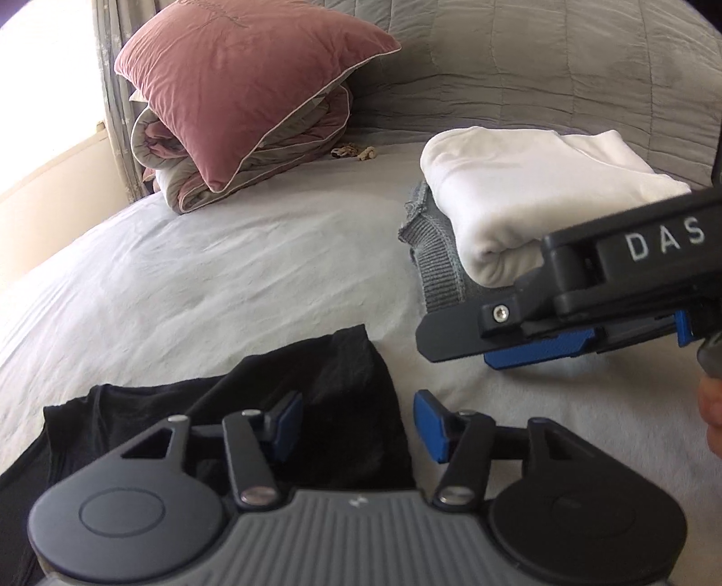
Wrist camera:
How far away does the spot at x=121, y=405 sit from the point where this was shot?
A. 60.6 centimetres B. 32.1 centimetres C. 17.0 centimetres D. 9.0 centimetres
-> C
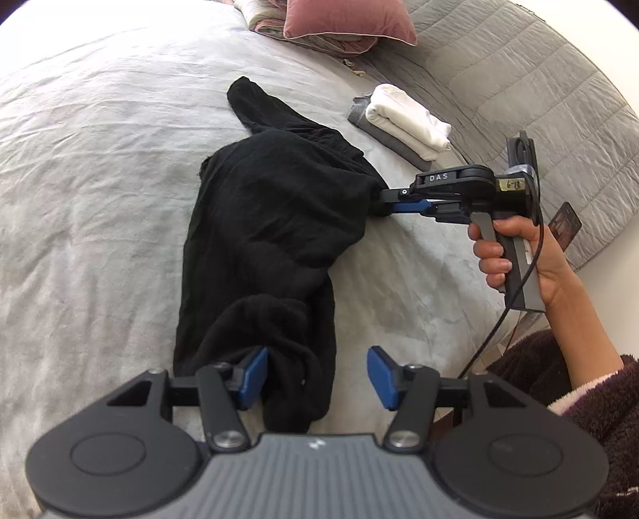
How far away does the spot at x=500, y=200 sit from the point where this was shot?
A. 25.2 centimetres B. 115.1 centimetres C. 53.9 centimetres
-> A
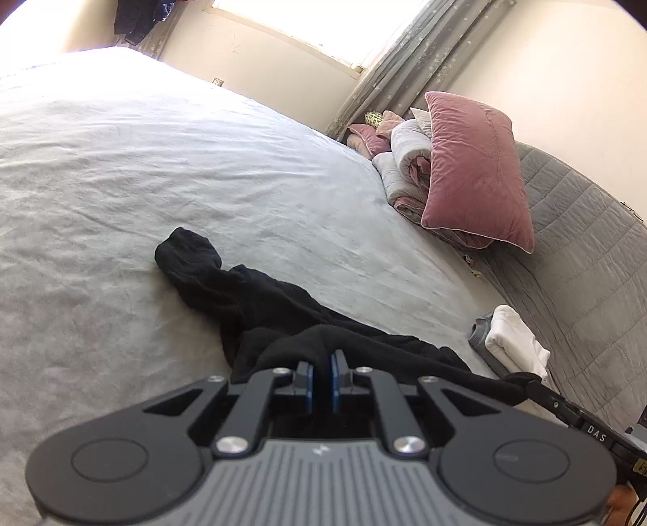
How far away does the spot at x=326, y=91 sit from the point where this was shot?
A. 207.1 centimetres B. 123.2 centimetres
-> A
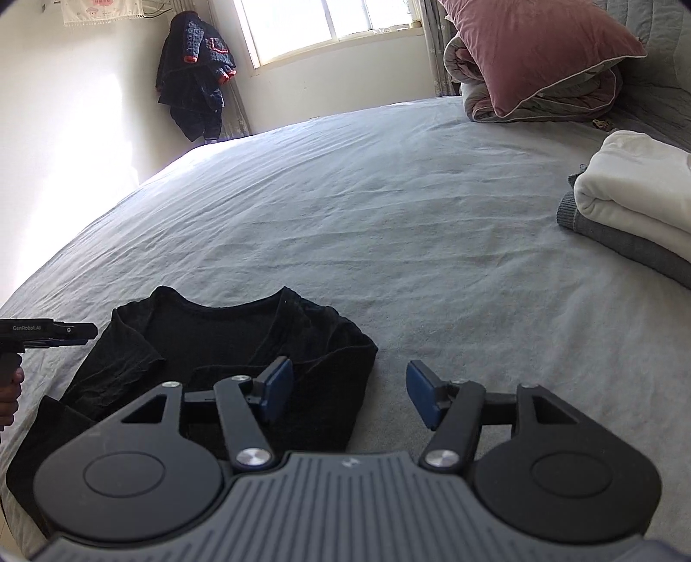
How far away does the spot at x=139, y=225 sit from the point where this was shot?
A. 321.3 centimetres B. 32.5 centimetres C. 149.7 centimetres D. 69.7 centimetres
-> D
